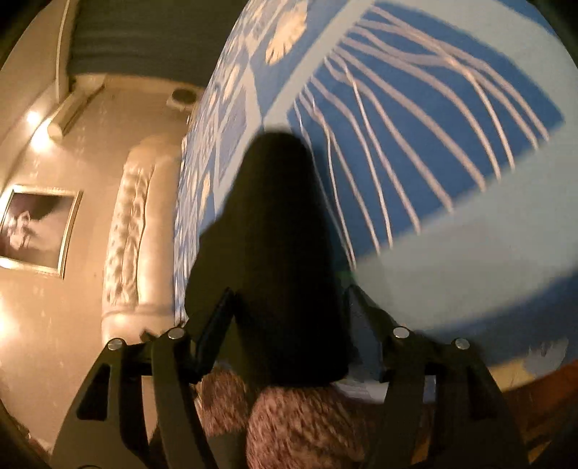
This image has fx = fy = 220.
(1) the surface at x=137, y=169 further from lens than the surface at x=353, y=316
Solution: yes
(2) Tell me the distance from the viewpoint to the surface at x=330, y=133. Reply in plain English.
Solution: The depth is 13.2 cm.
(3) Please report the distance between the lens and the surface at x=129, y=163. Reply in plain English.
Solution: About 158.3 cm from the camera.
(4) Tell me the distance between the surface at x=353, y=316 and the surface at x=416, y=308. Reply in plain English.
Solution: Around 3.1 cm, point to point.
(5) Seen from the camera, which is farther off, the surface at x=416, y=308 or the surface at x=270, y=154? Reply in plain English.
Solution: The surface at x=270, y=154 sits farther back.
